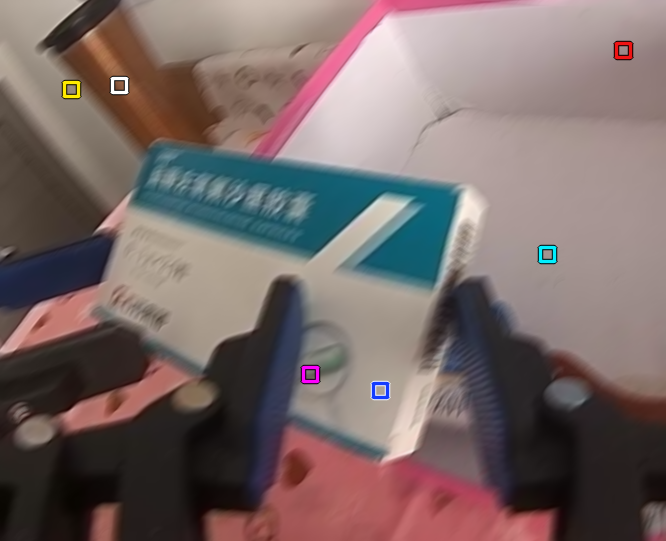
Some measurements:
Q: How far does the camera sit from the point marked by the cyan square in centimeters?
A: 27.1 centimeters
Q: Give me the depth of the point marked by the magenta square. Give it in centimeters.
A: 12.8 centimeters
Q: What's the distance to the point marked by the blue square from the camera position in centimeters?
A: 11.9 centimeters
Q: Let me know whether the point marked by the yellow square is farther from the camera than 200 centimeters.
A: no
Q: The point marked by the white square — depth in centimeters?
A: 43.7 centimeters
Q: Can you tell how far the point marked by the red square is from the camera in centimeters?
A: 24.4 centimeters
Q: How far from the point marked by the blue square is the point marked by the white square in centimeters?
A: 42.3 centimeters
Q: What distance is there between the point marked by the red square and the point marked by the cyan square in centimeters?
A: 12.1 centimeters
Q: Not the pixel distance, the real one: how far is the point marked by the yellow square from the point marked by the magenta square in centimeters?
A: 119.9 centimeters
